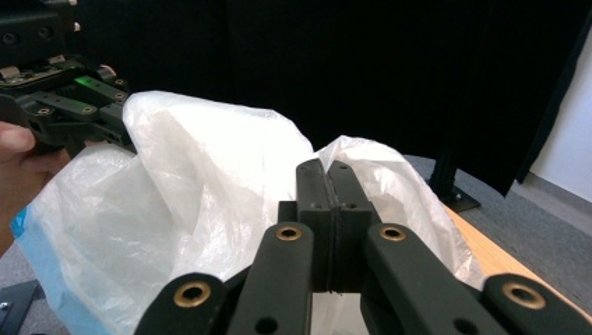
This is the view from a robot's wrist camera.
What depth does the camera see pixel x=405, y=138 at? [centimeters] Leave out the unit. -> 149.6
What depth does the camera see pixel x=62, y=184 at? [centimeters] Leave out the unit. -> 16.5
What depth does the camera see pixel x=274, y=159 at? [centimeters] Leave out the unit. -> 13.9
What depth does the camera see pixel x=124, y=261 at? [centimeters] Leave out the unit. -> 14.9
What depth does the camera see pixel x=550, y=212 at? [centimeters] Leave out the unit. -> 150.4
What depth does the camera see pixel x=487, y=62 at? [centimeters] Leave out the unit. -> 124.0
